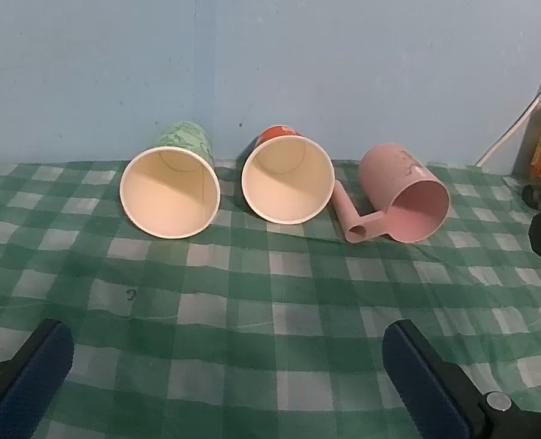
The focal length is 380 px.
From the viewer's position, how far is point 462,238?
383mm

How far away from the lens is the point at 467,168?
0.520m

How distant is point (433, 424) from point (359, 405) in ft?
0.519

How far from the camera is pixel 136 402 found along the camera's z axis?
0.638 feet

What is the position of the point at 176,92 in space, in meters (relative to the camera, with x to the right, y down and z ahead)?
(-0.106, -0.146, 0.401)

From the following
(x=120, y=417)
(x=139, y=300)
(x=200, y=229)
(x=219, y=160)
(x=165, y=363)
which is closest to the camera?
(x=120, y=417)

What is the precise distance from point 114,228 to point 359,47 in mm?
338

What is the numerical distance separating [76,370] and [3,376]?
6.40 inches

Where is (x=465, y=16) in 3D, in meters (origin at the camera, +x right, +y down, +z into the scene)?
(0.263, -0.258, 0.387)

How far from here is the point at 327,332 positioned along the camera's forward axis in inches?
10.38

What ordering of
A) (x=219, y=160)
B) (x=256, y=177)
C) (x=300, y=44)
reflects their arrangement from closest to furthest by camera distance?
(x=256, y=177) → (x=300, y=44) → (x=219, y=160)

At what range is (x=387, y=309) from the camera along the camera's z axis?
28.8 centimetres

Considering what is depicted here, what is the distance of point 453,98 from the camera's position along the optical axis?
45.8cm

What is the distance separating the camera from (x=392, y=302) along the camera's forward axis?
295 mm

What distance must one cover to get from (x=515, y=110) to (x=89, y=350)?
625 millimetres

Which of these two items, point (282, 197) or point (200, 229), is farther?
point (282, 197)

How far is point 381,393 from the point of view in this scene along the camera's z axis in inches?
8.82

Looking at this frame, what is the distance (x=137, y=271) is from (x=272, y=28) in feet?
0.955

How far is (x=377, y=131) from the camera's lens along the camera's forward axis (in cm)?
47.2

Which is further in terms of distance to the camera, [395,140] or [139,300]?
[395,140]

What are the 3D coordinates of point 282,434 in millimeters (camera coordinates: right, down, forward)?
(10, 126, 194)

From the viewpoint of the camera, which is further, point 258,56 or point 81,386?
point 258,56
